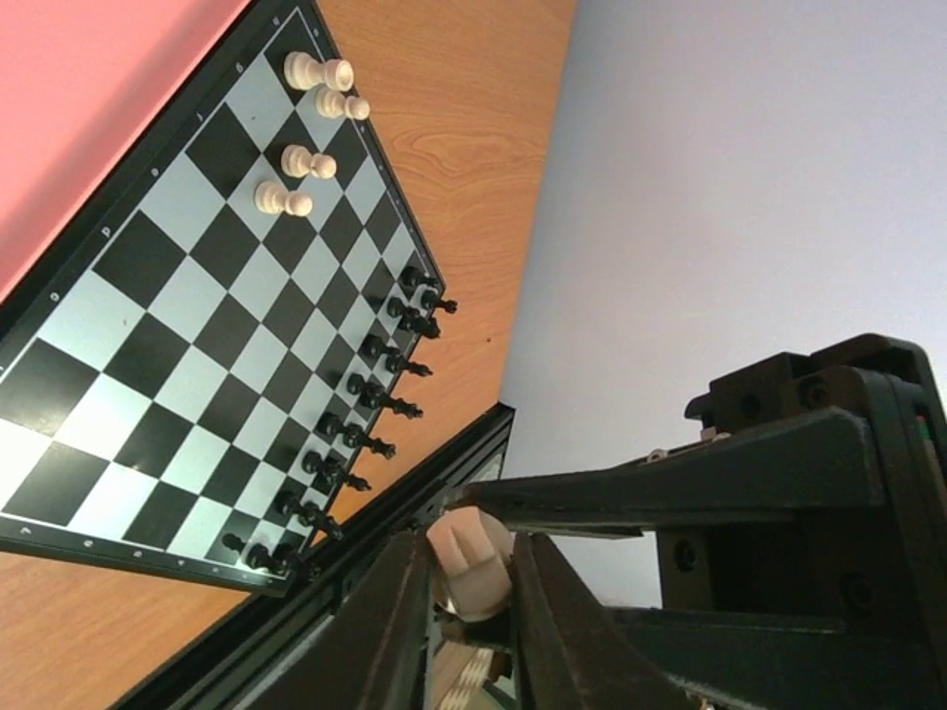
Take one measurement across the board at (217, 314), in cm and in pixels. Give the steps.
Real span ≈ 25.0 cm
Edges: (81, 561), (326, 118)
Span in the image = sqrt((326 - 81)^2 + (561 - 118)^2) = 506 px
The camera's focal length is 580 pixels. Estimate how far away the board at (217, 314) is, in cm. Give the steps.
Distance = focal length * real span / span in the image = 580 * 25.0 / 506 = 28.7 cm
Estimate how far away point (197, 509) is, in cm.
31.6
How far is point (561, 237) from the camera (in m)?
0.772
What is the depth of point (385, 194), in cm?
38.8
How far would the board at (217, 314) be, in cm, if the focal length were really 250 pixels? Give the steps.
Distance = focal length * real span / span in the image = 250 * 25.0 / 506 = 12.4 cm
